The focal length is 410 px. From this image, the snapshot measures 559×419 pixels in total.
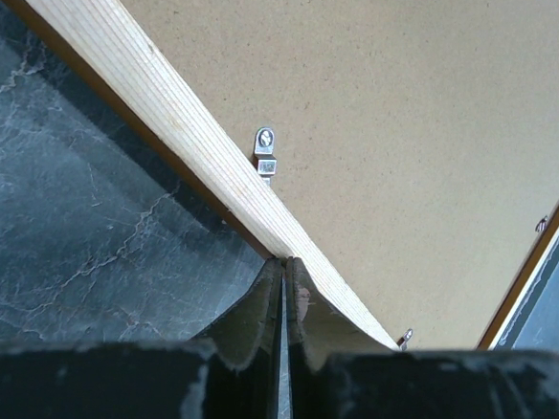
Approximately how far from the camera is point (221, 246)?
0.499 feet

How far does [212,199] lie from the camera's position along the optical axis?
124mm

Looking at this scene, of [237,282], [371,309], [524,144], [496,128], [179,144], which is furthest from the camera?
[524,144]

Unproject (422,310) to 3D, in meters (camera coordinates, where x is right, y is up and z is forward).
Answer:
(0.088, -0.062, 0.252)

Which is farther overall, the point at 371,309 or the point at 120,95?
the point at 371,309

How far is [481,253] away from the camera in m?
0.288

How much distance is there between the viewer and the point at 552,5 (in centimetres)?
24.7

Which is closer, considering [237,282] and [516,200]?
[237,282]

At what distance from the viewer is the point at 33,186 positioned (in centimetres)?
10.7

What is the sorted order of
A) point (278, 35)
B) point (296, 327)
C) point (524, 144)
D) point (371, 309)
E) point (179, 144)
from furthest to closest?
point (524, 144), point (371, 309), point (278, 35), point (179, 144), point (296, 327)

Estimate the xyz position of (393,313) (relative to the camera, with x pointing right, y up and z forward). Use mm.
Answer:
(64, -58, 230)

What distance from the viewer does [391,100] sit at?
0.175m

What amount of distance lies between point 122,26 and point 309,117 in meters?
0.073

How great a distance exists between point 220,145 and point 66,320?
0.228 feet

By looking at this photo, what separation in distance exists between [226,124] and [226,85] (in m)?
0.012

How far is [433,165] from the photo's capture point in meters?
0.211

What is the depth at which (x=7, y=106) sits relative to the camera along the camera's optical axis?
0.324ft

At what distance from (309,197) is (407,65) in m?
0.072

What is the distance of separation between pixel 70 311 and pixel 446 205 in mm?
195

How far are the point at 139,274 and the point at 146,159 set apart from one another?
37 millimetres

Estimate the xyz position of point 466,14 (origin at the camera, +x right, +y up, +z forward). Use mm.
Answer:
(87, 91, 191)

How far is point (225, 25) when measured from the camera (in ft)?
0.384

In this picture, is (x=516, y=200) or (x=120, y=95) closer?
(x=120, y=95)
